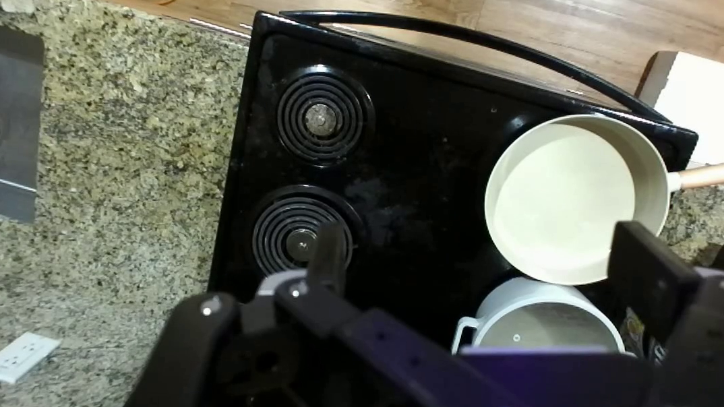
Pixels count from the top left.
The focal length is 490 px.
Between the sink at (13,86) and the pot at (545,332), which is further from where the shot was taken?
sink
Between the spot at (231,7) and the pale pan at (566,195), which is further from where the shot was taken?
spot at (231,7)
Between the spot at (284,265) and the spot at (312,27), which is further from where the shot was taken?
spot at (284,265)
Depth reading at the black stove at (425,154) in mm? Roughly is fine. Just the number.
822
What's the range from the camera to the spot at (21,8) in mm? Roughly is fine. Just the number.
872
